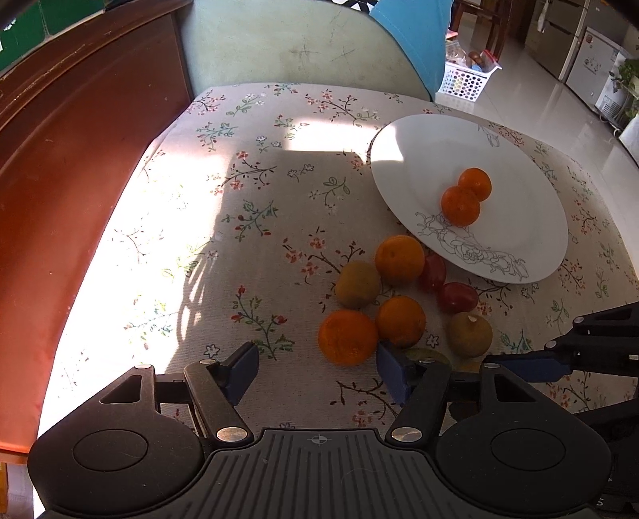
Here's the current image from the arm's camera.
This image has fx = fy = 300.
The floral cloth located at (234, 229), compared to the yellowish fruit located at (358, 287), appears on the left side in the image.
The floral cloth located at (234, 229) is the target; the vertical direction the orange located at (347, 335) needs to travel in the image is up.
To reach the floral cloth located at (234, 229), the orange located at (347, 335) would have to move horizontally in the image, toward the left.
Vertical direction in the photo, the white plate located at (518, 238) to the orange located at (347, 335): down.
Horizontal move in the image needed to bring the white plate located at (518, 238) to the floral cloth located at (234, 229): left.
